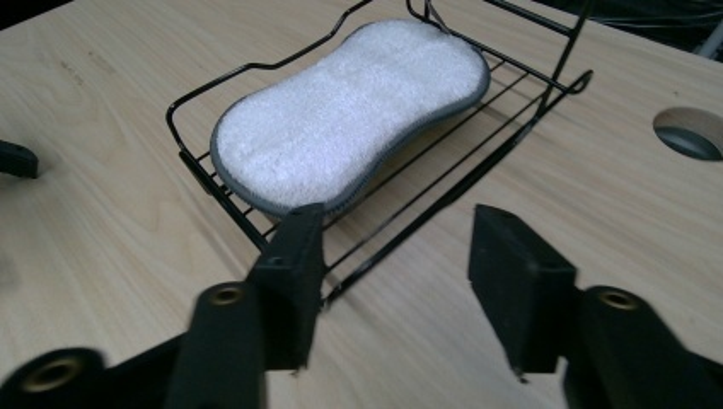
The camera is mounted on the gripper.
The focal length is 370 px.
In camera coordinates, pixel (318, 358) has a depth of 177 mm.
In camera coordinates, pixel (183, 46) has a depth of 337 mm.
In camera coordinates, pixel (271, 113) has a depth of 189 mm.
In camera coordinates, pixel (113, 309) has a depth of 199 mm.
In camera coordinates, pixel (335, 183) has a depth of 173 mm.
